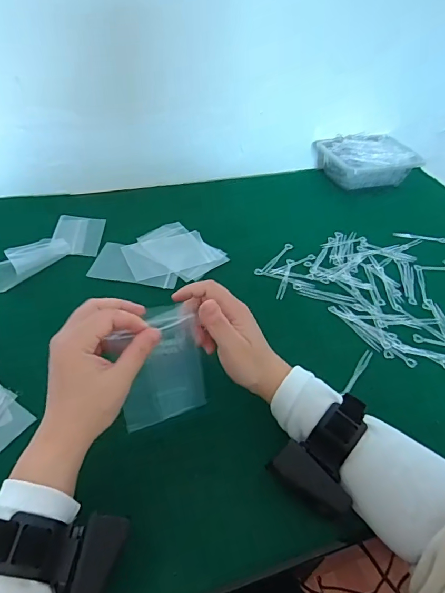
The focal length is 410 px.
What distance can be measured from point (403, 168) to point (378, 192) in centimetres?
5.9

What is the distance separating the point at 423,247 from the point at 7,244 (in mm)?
636

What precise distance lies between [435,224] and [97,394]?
63.8cm

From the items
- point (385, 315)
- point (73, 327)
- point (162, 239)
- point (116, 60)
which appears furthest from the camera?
point (116, 60)

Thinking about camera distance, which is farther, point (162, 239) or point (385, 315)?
point (162, 239)

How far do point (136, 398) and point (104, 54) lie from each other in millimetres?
685

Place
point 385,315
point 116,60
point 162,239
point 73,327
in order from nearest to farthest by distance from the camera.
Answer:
point 73,327 < point 385,315 < point 162,239 < point 116,60

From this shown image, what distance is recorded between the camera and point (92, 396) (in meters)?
0.320

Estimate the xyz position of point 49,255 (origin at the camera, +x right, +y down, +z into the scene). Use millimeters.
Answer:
(-236, -55, 564)

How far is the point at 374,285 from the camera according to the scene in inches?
23.03

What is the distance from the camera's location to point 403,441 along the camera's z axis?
355mm

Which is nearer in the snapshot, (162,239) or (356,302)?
(356,302)

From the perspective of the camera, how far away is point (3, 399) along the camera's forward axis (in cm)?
41.3

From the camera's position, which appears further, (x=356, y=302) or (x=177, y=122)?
(x=177, y=122)

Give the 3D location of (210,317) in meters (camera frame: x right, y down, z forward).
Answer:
(-0.011, 0.019, 0.364)

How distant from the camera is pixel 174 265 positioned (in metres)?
0.581

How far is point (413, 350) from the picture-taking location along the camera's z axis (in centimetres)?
50.1

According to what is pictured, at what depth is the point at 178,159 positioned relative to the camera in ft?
2.795

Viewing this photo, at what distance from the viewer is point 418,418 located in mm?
491

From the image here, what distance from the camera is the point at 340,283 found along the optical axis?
0.582m

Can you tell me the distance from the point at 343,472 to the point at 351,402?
6.2cm

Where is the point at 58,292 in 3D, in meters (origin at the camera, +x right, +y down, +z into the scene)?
(-0.210, -0.005, 0.529)

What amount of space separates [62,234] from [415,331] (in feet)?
1.648
